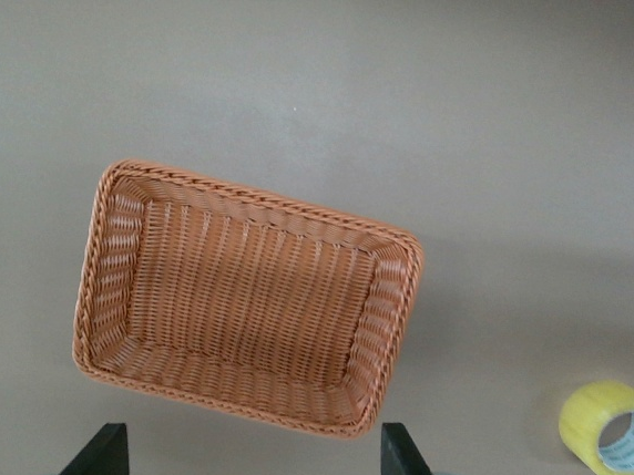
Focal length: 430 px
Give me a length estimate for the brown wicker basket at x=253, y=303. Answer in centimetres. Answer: 34
